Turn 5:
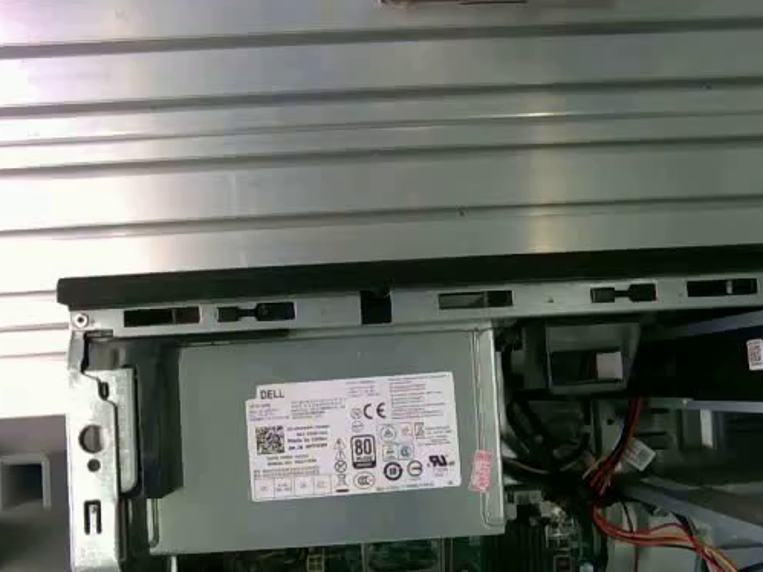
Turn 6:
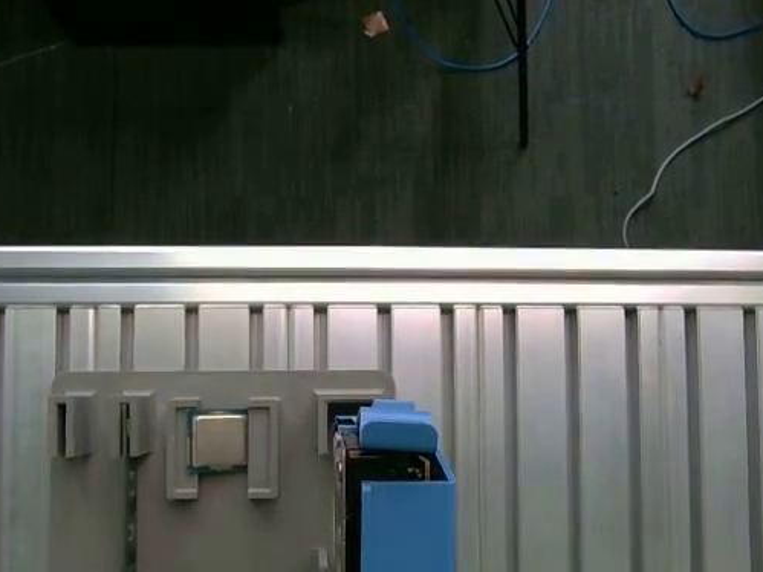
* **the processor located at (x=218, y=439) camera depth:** 35.3 cm
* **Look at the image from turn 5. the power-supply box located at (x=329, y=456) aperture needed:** 7.7 cm
